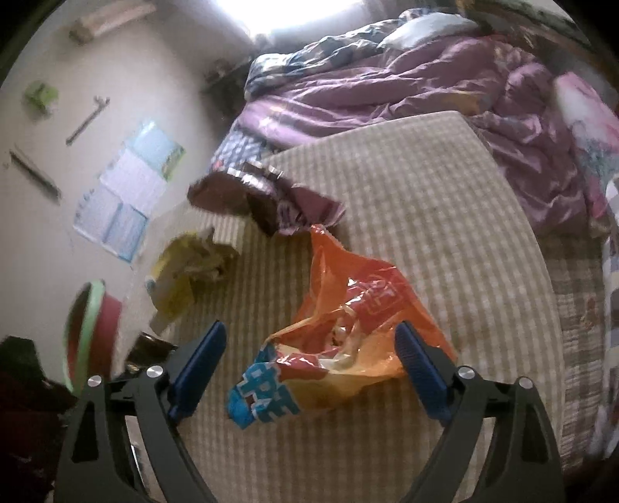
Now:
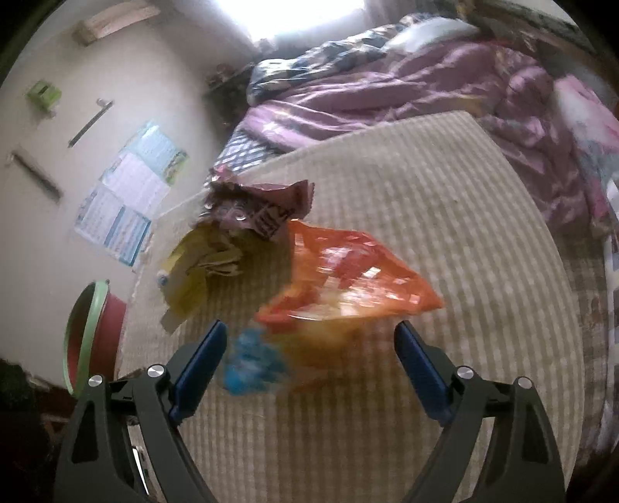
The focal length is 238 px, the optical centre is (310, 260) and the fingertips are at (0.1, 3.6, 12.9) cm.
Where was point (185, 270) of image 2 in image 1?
[172, 274]
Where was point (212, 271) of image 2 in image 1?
[196, 277]
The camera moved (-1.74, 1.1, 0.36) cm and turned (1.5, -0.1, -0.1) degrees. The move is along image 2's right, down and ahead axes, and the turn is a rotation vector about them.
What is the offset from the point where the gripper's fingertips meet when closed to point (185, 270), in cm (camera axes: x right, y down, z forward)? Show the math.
Match in image 1: (172, 274)
Lens distortion: too large to triangulate
Depth by eye ≈ 20.7 cm
Right of the camera ≈ -12.0 cm
Down from the camera ≈ 0.9 cm
Offset = (right, down, depth) − fingertips = (-12.0, 0.9, 20.7) − (0.1, 3.6, 12.9) = (-12.1, -2.7, 7.8) cm
Between the fingers? no
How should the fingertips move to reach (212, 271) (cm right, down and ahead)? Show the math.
Match in image 1: (196, 277)
Lens distortion: too large to triangulate
Depth by eye ≈ 21.5 cm
Right of the camera ≈ -9.3 cm
Down from the camera ≈ 1.0 cm
Offset = (right, down, depth) − fingertips = (-9.3, 1.0, 21.5) − (0.1, 3.6, 12.9) = (-9.4, -2.6, 8.6) cm
Between the fingers? no
